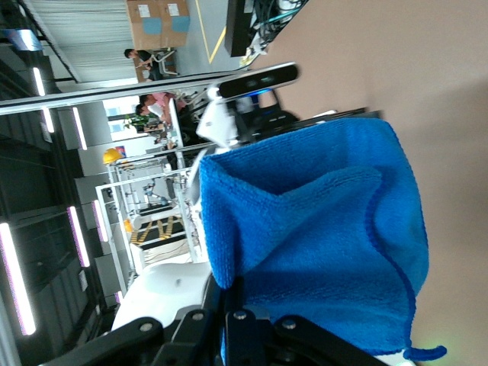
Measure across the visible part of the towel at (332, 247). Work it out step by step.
Real size ≈ 10.8 cm
Endpoints: (212, 268), (426, 232)
Size in the image = √((426 − 212)² + (268 − 232)²) = 217 px
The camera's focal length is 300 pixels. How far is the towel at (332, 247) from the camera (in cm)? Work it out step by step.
Depth = focal length × real size ÷ size in the image = 300 × 10.8 ÷ 217 = 14.9 cm
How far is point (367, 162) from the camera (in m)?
0.15
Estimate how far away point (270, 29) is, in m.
1.03
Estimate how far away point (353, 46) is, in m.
0.71
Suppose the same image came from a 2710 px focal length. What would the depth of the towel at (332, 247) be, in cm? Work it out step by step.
Depth = focal length × real size ÷ size in the image = 2710 × 10.8 ÷ 217 = 134.9 cm
